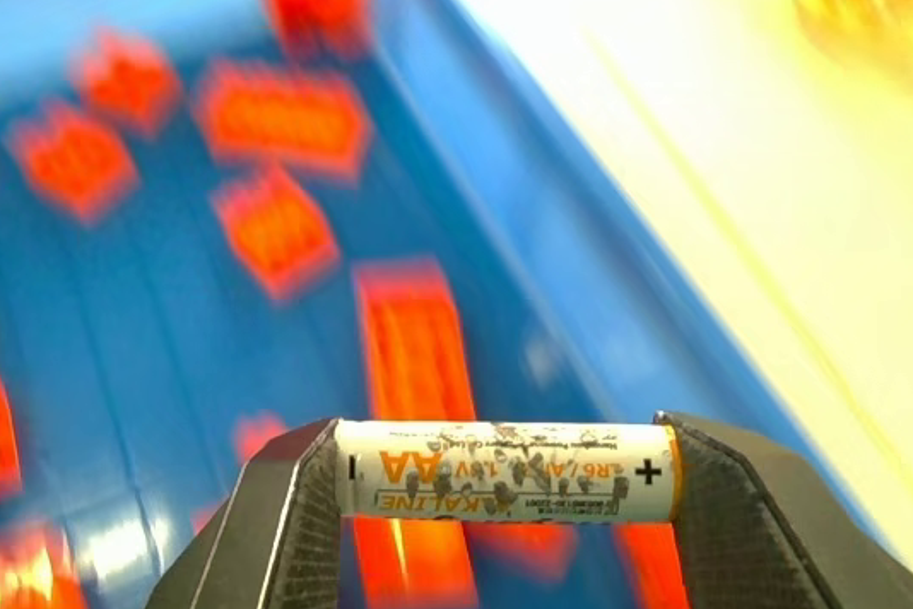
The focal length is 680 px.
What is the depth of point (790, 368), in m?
0.232
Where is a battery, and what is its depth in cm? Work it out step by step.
Position in the image: (505, 471)
Opposite edges: (338, 470), (679, 474)
Size in the image = √((679 - 338)² + (474 - 470)²) = 341 px
Real size ≈ 4.6 cm
Distance = focal length × real size / size in the image = 680 × 4.6 / 341 = 9.2 cm
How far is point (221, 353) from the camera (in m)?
0.221
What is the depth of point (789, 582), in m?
0.064
